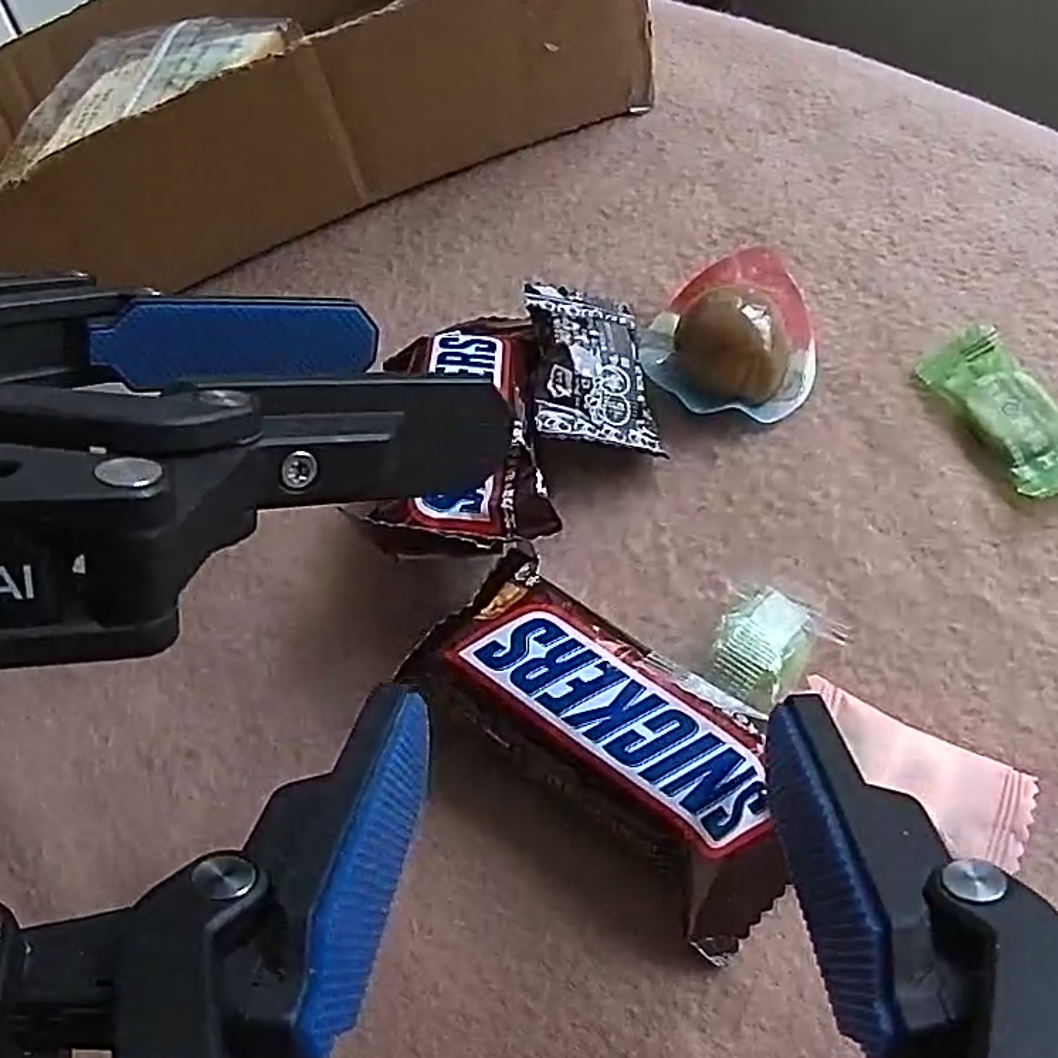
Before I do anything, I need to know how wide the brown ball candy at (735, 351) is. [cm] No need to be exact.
My estimate is 3 centimeters.

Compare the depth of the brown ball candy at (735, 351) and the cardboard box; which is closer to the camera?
The brown ball candy is nearer.

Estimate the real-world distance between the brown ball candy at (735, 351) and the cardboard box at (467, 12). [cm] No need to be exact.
~12 centimeters

